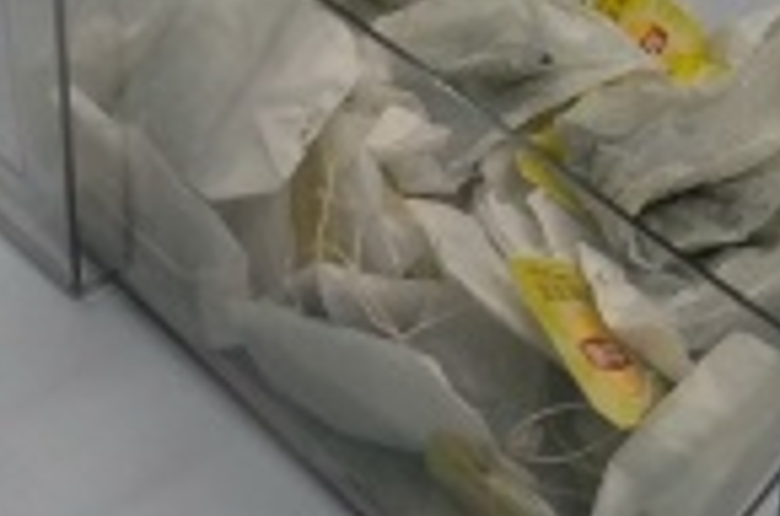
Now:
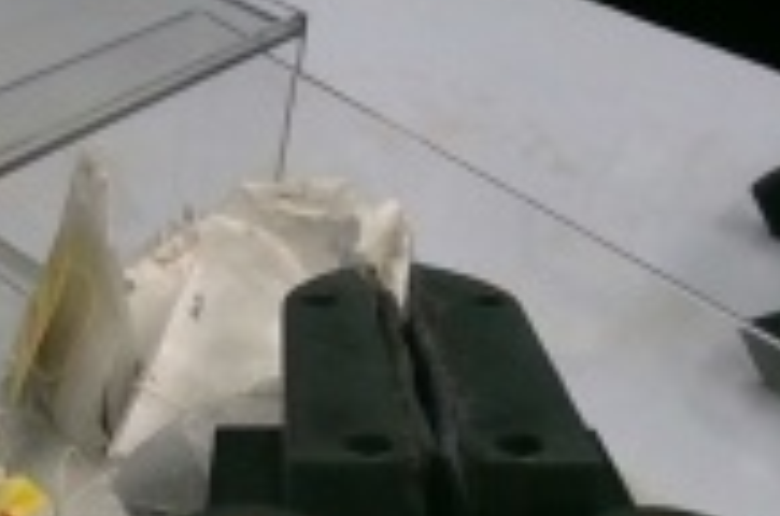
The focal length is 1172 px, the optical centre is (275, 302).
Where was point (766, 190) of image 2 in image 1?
out of view
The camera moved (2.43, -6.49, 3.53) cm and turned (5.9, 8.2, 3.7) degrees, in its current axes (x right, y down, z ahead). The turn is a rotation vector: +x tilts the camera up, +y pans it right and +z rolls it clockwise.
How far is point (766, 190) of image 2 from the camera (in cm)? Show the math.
Match in image 1: out of view, so can't triangulate
Depth by eye ≈ 39.5 cm
